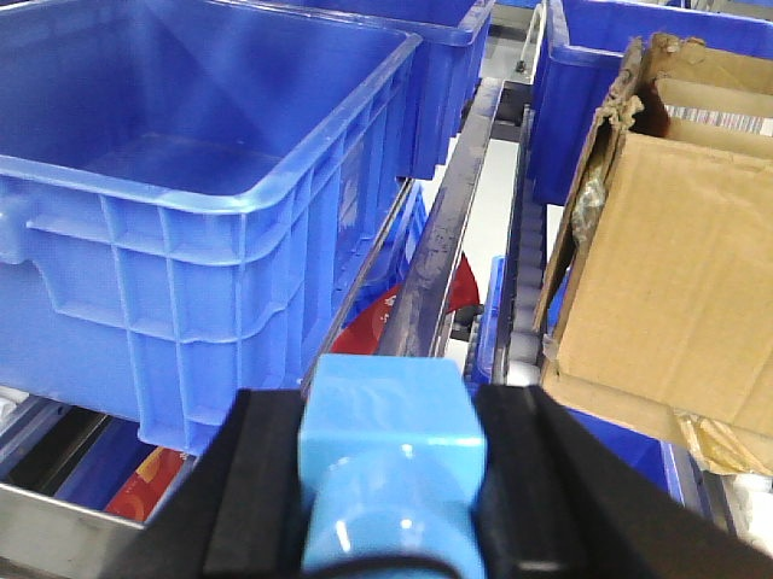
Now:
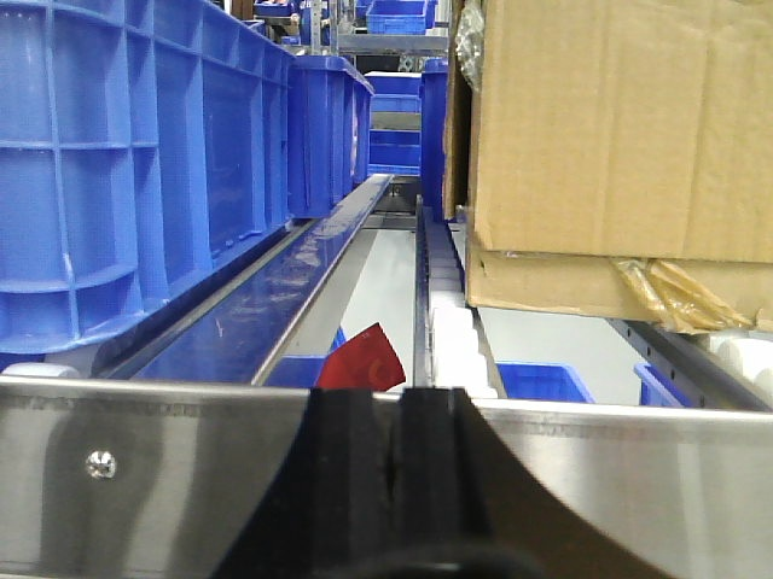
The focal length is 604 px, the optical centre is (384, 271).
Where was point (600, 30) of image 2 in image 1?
[712, 236]
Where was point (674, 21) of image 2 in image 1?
out of view
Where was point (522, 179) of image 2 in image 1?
[608, 332]
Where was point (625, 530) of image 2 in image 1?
out of view
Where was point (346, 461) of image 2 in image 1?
on the gripper
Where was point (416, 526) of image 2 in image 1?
on the gripper
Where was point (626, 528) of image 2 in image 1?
out of view
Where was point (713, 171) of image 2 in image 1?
out of view
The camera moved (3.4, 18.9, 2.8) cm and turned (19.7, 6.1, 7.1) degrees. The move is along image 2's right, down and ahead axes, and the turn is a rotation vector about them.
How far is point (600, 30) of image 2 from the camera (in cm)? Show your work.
Match in image 1: (712, 236)
Lens distortion: small
Without the rotation = (712, 236) rotated by (-19.7, -6.1, -7.1) degrees = (647, 408)
Parallax in y = 408 - 30 = 378 px
Pixels from centre = 408 - 271 = 137 px
Depth = (focal length × move down - pixels from centre × move ahead) / parallax = (604 × 18.9 - 137 × 2.8) / 378 = (11415.6 - 383.6) / 378 = 11032 / 378 = 29.2 cm
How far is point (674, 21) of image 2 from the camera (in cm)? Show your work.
Match in image 1: out of view, so can't triangulate
Depth by eye ≈ 28.8 cm
